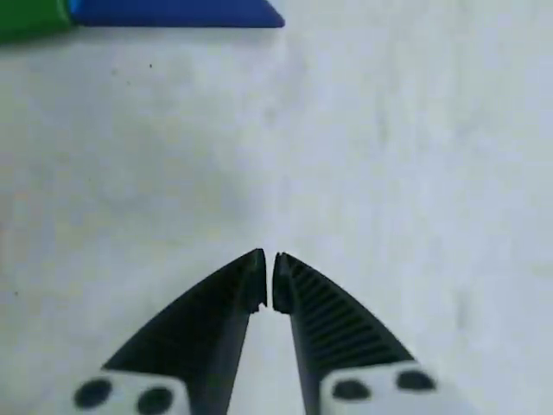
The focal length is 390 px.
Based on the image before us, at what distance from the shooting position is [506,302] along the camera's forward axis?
0.540 ft

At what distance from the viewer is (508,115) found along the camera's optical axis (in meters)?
0.146

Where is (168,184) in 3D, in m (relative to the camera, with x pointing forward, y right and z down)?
(0.148, -0.039, -0.006)

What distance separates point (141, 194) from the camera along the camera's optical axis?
0.488 ft

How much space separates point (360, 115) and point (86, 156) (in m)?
0.102

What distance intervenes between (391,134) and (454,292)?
7.1 centimetres

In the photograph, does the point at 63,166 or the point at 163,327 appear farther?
the point at 63,166

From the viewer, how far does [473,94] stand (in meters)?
0.144

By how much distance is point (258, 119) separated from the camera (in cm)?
14.3

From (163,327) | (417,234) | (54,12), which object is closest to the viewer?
(163,327)

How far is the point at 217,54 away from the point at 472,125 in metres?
0.097

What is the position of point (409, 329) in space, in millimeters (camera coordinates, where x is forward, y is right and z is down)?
(166, 58, 54)

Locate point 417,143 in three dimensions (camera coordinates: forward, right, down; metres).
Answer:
(0.147, 0.055, -0.022)

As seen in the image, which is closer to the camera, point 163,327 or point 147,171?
point 163,327

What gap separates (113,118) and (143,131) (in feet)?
0.038

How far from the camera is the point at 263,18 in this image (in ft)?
0.421

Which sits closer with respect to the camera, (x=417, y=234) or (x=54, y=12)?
(x=54, y=12)

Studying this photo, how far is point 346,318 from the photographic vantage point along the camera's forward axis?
0.322ft

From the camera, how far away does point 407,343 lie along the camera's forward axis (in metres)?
0.168

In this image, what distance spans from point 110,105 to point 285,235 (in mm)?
80

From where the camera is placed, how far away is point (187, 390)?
7.7cm

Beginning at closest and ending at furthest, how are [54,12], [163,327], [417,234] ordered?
[163,327] → [54,12] → [417,234]
